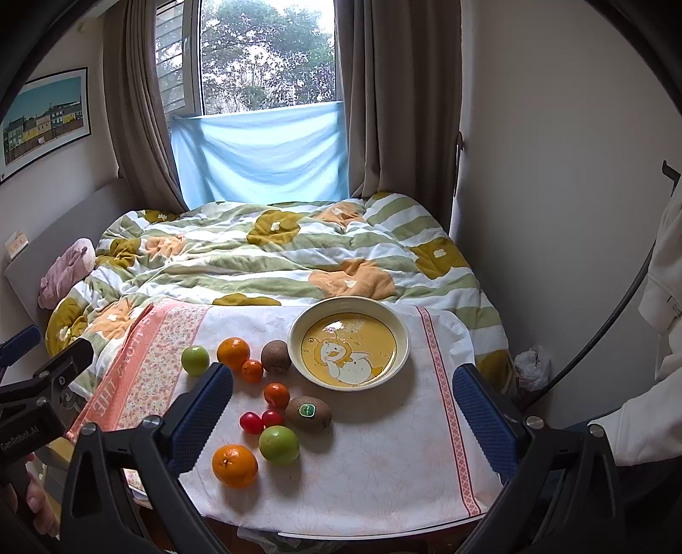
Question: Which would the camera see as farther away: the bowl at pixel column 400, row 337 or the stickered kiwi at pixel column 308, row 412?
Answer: bowl

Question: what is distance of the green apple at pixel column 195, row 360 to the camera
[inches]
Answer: 14.7

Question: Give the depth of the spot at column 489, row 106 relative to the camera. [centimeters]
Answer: 81.0

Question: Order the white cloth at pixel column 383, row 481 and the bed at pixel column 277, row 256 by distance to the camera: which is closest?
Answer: white cloth

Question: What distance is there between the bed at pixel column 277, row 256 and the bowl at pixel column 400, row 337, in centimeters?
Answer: 67.3

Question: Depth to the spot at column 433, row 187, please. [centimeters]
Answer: 135.3

